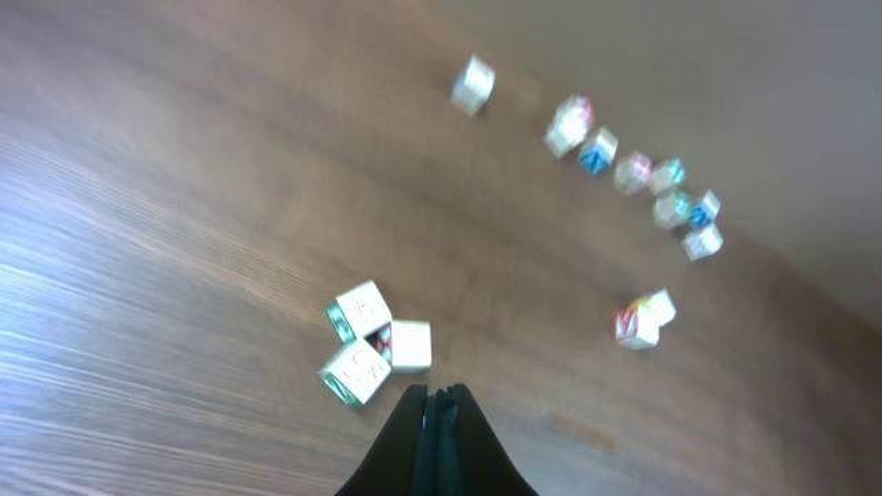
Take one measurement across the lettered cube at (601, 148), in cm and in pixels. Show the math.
Real size ~ 4.9 cm
Endpoints: (584, 166), (614, 135)
Size in pixels = sqrt((614 - 584)**2 + (166 - 135)**2) = 43 px
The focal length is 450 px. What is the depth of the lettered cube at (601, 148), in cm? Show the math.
Distance = focal length * real size / size in pixels = 450 * 4.9 / 43 = 51.3 cm
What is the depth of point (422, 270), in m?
0.37
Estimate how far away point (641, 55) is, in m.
0.49
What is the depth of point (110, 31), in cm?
31.2
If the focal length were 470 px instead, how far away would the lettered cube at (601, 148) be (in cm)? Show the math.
Distance = focal length * real size / size in pixels = 470 * 4.9 / 43 = 53.6 cm
